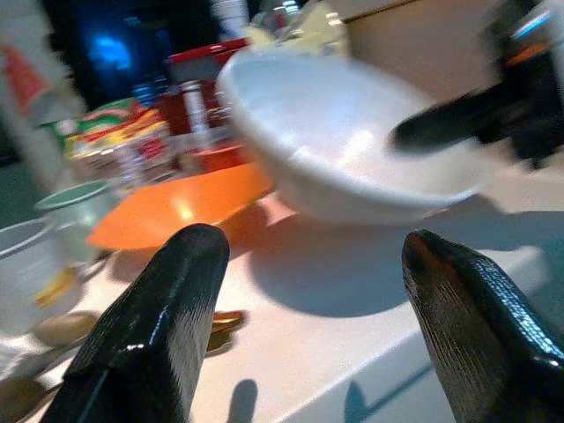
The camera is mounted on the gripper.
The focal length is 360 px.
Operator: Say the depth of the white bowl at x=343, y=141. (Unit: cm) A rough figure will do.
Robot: The depth is 30 centimetres.
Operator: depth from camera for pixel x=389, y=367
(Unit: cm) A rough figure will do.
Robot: Depth: 21 centimetres.
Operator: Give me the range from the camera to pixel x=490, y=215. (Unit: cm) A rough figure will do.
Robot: Estimated at 32 centimetres.
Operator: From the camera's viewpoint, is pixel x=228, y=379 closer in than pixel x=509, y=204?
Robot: yep
